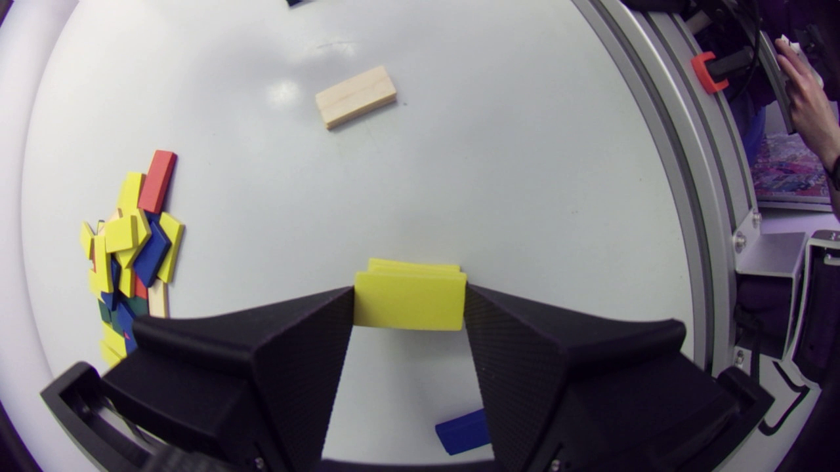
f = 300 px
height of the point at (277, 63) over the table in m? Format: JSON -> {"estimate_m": 0.000}
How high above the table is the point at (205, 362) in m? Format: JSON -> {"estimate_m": 0.101}
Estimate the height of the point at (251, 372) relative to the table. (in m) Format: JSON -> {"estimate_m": 0.099}
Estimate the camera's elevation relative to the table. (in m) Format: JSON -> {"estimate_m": 0.146}
